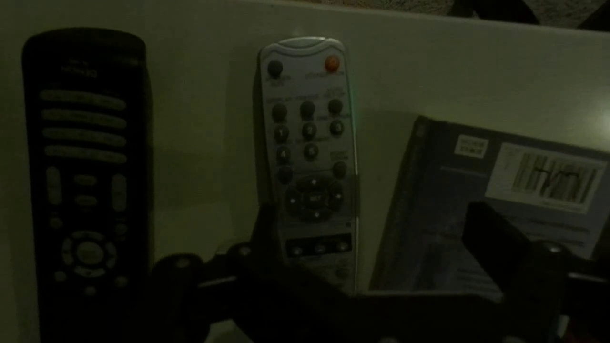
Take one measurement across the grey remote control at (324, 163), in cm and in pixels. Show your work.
True size ≈ 4.3 cm
Opposite edges: (269, 169), (357, 160)
Size in the image = √((357 − 269)² + (169 − 160)²) = 88 px
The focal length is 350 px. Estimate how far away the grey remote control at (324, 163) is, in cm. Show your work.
Distance from the camera = focal length × true size / size in the image = 350 × 4.3 / 88 = 17.1 cm
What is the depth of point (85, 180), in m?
0.158
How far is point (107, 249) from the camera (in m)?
0.168
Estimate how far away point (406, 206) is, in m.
0.176
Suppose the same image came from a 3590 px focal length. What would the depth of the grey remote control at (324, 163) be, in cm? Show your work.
Distance from the camera = focal length × true size / size in the image = 3590 × 4.3 / 88 = 175.4 cm
